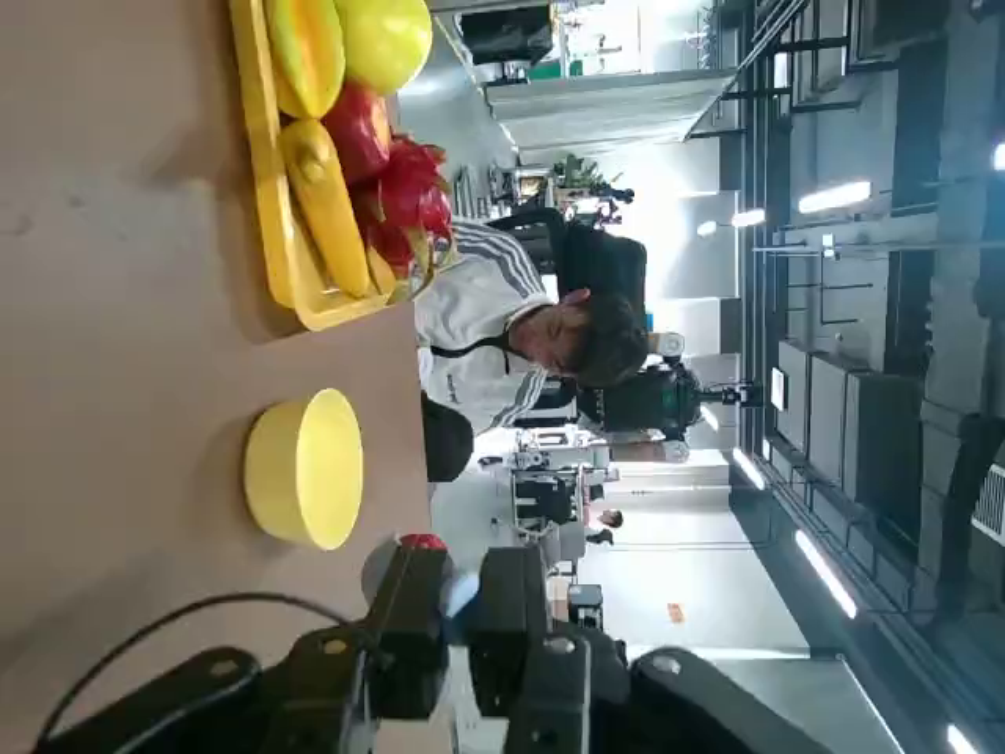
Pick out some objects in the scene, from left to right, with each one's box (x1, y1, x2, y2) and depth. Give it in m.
- yellow tray: [229, 0, 400, 331], 0.442 m
- yellow bowl: [243, 390, 363, 550], 0.489 m
- yellow mango: [267, 0, 345, 118], 0.427 m
- yellow mango: [280, 119, 371, 297], 0.474 m
- red apple: [322, 80, 393, 185], 0.485 m
- black office chair: [490, 209, 647, 410], 1.438 m
- black office chair: [568, 584, 603, 631], 2.707 m

